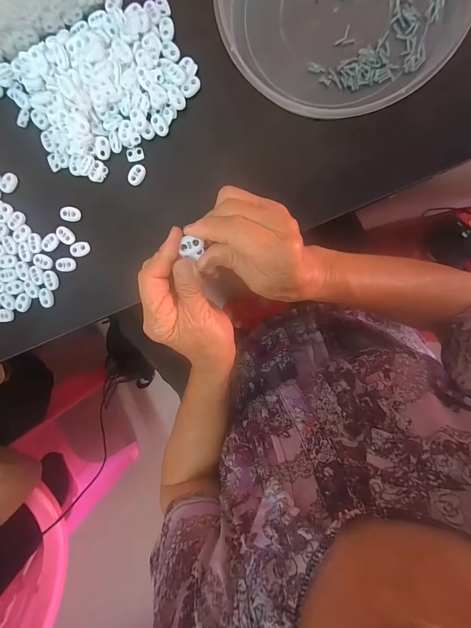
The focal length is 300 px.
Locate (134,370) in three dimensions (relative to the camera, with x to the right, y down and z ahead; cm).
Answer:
(-37.6, 21.1, 111.0)

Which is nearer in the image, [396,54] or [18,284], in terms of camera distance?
[396,54]

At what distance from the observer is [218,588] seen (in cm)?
20.8

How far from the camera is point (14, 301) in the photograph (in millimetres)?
346

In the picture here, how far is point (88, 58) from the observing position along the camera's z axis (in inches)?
12.01

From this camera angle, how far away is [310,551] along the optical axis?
17.3 centimetres

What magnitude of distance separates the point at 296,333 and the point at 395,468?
21.7 centimetres

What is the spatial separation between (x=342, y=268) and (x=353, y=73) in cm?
20.4

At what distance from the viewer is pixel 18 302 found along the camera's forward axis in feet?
1.132

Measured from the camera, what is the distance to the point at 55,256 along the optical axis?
13.49 inches

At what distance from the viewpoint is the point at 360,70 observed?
0.301m

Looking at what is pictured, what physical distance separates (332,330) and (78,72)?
0.396 m

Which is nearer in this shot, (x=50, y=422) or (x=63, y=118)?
(x=63, y=118)

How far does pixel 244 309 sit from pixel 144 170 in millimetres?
451

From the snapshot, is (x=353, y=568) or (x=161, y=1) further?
(x=161, y=1)

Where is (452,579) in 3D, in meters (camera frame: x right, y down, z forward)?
(0.105, 0.128, 0.144)

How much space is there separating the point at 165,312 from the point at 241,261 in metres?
0.072

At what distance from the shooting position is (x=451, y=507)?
0.515 ft

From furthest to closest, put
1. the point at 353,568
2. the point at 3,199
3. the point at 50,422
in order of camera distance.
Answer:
the point at 50,422, the point at 3,199, the point at 353,568

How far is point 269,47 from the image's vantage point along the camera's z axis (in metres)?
0.312

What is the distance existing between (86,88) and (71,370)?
36.30 inches

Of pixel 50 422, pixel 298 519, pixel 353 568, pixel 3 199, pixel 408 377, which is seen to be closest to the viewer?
pixel 353 568

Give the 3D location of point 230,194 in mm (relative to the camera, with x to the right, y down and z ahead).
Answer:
(-4, -92, 229)
